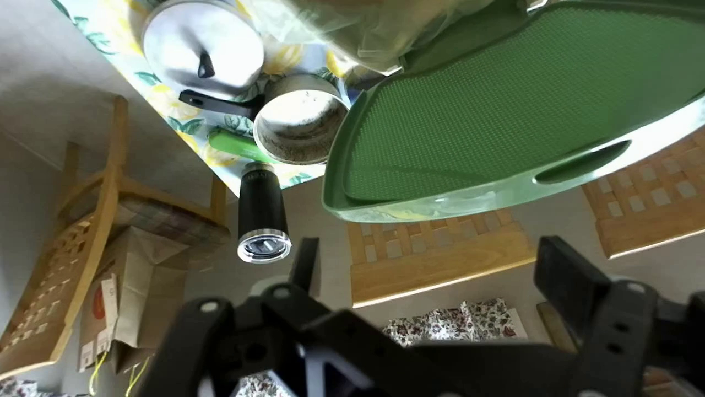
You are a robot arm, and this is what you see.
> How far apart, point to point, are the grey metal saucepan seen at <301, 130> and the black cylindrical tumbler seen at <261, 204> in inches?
6 inches.
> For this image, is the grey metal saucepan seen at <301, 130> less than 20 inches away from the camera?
No.
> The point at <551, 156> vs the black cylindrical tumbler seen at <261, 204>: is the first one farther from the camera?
No.
